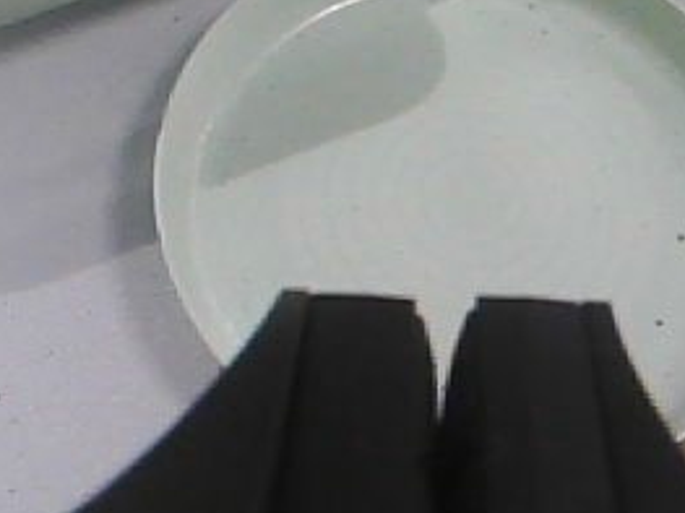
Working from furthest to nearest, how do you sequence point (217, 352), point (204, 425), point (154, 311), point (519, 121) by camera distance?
point (519, 121)
point (154, 311)
point (217, 352)
point (204, 425)

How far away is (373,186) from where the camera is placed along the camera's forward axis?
1.261ft

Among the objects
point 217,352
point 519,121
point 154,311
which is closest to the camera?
point 217,352

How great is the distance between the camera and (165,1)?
411mm

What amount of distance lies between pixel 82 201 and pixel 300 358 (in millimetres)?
286

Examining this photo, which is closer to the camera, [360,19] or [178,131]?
[178,131]

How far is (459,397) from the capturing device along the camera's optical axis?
0.104 m

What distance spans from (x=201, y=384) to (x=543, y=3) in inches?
6.57

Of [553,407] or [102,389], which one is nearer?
[553,407]

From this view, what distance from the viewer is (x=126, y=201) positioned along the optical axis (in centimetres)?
38.1

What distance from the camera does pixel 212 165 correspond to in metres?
0.382

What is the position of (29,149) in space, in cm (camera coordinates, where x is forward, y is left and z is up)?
(38.6, 9.2, 3.2)

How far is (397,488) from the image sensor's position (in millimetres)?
90

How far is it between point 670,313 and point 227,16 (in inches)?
6.25

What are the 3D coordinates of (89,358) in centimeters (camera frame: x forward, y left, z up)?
(36.1, 6.8, -2.7)

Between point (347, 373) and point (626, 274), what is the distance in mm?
286

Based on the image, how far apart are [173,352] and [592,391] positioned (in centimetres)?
27.2

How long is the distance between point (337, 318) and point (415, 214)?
0.271 meters

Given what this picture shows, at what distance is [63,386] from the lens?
0.358 metres

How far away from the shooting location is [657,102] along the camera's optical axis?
1.320ft

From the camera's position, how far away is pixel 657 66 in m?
0.405

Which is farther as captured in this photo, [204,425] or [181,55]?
[181,55]

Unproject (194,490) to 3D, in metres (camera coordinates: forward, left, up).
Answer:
(0.085, 0.009, -0.015)
